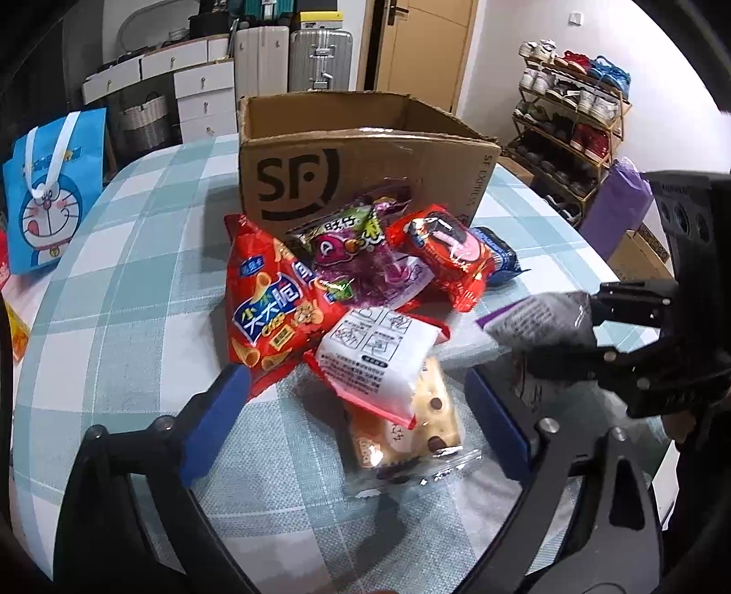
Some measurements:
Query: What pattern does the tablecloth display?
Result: Blue and white checks
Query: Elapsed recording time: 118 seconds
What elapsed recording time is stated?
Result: 118 seconds
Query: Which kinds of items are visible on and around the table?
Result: Snack packets, cardboard box, suitcases, shoes, gift bag
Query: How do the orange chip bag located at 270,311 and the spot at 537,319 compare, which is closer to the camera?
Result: spot at 537,319
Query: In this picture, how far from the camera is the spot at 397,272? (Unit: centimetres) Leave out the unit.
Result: 21
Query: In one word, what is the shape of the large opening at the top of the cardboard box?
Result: Rectangular
